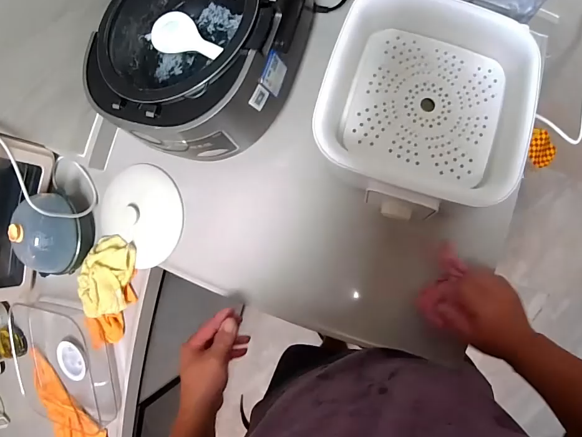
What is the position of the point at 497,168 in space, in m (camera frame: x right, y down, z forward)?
(0.250, -0.059, 0.416)

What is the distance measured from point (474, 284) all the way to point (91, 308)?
59.2 centimetres

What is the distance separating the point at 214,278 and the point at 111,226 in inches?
8.40

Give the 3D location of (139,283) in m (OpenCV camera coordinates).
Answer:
(-0.266, 0.116, 0.631)

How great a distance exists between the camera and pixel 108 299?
0.587 metres

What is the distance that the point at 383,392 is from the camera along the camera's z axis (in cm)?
33.2

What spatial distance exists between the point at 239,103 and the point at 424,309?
0.355m

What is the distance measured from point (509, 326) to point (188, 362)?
1.339 feet

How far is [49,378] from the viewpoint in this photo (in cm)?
66.6

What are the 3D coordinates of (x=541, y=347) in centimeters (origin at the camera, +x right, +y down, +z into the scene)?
(29.7, 16.6, 37.7)

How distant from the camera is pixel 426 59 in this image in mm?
459

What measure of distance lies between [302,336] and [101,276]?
0.879 meters

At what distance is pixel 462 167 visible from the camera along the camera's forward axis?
44.7cm

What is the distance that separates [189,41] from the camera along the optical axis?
0.519 metres

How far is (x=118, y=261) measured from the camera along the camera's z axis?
598 mm

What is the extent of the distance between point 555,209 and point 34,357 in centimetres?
163.9

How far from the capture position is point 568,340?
1.140 m

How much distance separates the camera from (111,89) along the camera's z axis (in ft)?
1.423
